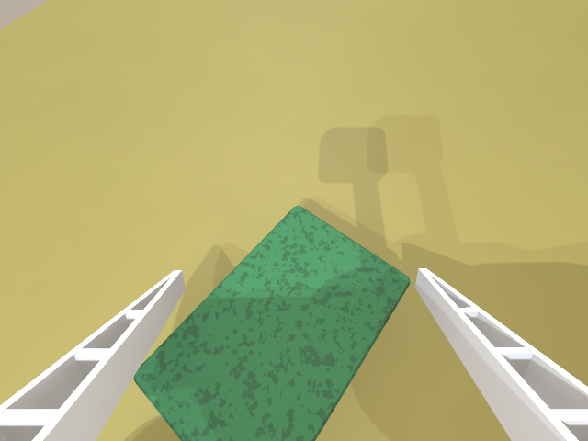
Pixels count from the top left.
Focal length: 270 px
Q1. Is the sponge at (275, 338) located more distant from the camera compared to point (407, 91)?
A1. Nope

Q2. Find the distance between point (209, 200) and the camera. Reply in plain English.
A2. 0.173 m from the camera.

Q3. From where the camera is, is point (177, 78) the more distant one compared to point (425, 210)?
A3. Yep

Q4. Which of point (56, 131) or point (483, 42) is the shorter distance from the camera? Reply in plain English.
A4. Closer: point (56, 131)

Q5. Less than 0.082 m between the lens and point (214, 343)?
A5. Nope

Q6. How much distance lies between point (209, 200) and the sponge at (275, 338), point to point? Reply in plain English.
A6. My estimate is 0.101 m.

